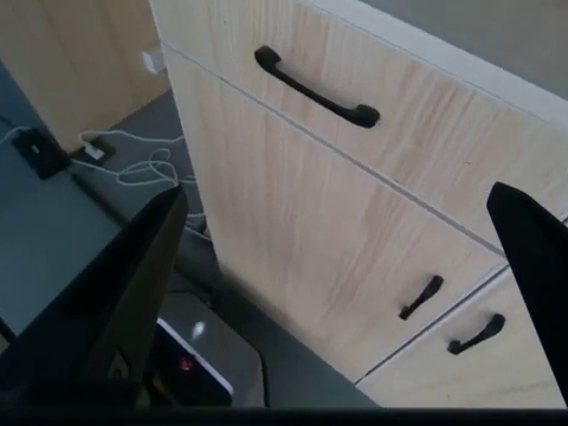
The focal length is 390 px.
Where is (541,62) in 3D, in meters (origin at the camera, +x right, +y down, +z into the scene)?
(0.179, -0.105, 0.257)

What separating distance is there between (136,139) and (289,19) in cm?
132.9

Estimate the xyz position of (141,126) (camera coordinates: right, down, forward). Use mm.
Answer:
(-550, -338, 1553)

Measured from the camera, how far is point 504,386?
56.5cm

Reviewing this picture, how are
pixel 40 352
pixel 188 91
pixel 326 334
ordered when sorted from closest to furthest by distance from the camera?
pixel 40 352 < pixel 188 91 < pixel 326 334

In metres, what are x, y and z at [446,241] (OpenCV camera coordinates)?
(0.169, 0.030, 0.394)

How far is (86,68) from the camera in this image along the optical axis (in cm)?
133.8

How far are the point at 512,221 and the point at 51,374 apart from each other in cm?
11.2

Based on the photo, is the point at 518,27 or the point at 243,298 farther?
the point at 243,298

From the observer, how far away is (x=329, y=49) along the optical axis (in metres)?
0.31

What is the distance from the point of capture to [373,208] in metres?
0.44

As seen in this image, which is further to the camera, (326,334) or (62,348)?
(326,334)

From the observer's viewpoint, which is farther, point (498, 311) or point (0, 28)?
point (0, 28)

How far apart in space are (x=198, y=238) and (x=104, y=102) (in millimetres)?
641

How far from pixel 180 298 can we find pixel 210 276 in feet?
0.86

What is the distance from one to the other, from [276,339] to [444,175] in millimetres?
873

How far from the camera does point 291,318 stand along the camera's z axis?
3.409 feet

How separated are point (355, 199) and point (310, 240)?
0.656 feet

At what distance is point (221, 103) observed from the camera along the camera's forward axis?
49.7cm

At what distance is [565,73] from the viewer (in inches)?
9.88

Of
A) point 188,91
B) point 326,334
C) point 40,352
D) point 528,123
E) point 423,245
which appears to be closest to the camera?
point 40,352

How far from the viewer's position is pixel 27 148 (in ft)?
4.65

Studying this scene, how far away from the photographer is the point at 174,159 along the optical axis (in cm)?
146.9
